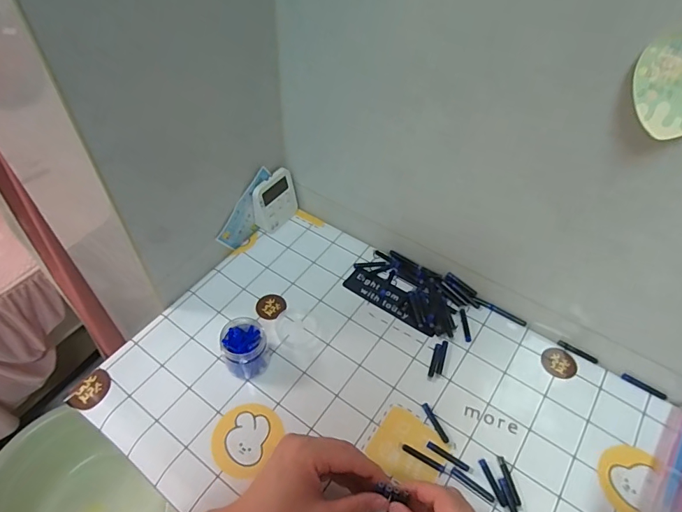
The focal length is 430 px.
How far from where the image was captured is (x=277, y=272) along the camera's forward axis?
616 mm

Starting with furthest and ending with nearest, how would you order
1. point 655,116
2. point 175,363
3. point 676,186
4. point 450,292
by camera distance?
point 450,292, point 175,363, point 676,186, point 655,116

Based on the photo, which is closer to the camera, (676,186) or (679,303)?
(676,186)

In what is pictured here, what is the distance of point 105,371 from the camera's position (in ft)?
1.619

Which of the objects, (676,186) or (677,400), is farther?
(677,400)

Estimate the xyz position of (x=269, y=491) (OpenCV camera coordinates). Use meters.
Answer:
(-0.060, 0.197, 0.351)

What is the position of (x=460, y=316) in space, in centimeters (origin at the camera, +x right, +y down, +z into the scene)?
(15.6, 8.1, 58.0)

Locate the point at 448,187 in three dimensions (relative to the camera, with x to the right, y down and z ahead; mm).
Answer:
(133, -84, 556)

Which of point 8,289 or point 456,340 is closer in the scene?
point 456,340

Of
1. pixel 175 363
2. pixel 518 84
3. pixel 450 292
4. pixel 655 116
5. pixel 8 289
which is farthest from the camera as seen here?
pixel 8 289

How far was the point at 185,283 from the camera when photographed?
22.54 inches

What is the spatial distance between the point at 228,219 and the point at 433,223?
0.282 meters

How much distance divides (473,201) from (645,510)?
36.1 centimetres

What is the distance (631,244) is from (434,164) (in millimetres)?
225

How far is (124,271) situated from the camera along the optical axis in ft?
3.255

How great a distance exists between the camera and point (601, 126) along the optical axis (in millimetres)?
397

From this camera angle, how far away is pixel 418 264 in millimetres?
625

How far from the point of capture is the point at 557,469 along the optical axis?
1.520 feet

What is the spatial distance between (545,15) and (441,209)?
23.8 cm

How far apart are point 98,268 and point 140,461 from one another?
0.630m

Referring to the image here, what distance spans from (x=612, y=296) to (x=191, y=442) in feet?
1.618

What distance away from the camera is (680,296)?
45.6cm

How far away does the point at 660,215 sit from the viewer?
418mm
